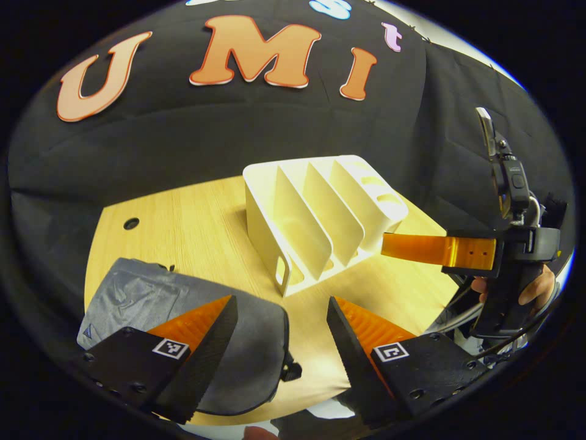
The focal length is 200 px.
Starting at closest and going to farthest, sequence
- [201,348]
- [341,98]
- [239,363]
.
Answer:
[201,348]
[239,363]
[341,98]

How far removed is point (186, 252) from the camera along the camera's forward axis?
410 millimetres

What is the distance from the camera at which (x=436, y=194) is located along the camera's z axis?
40.71 inches

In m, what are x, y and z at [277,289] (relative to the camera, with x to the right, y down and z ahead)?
(-0.031, 0.165, 0.381)

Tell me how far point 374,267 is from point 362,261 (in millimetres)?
36

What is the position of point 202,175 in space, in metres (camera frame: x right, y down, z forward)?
(-0.321, -0.184, 0.627)

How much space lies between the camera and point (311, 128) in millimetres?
669

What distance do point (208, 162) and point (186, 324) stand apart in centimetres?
63.7

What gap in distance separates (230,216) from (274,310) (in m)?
0.33

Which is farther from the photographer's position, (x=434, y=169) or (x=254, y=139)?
(x=434, y=169)

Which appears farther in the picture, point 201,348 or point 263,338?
point 263,338

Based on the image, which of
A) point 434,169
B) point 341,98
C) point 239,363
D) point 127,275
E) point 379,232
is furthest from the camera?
point 434,169

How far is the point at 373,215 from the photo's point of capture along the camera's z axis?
1.364 feet

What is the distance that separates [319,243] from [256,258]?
0.548 feet

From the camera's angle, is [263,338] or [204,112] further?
[204,112]

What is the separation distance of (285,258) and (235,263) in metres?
0.18

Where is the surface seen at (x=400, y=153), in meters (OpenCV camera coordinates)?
(0.708, -0.498, 1.077)

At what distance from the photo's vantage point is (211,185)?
2.106ft

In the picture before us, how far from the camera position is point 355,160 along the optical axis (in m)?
0.52

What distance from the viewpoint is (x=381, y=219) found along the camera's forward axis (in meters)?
0.41

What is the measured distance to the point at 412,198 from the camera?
4.011 ft

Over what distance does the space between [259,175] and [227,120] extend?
0.29 m

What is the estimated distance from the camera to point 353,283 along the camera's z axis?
415 millimetres
